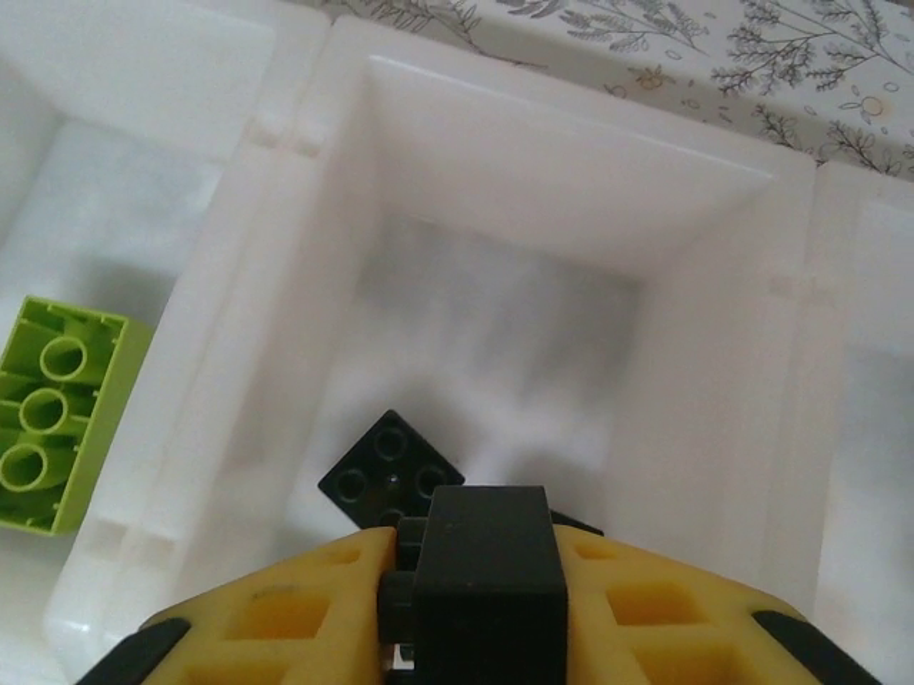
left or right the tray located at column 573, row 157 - Right.
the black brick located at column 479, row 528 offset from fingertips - 0.1 inches to the right, 0.6 inches up, 0.4 inches back.
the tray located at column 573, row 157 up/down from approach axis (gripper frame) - 2.1 inches up.
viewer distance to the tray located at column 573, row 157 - 5.6 inches.
